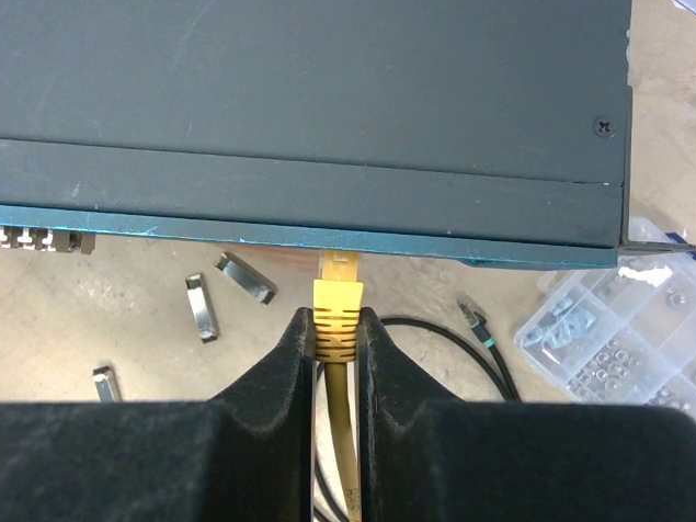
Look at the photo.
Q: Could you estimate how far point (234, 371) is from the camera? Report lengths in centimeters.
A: around 41.7cm
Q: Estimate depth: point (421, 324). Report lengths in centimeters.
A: around 40.0cm
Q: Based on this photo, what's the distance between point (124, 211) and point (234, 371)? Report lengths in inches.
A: around 12.7in
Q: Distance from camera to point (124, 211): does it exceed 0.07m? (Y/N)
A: Y
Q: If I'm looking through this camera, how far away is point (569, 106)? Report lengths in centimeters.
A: around 12.4cm
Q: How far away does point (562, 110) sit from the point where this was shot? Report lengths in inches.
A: around 4.9in
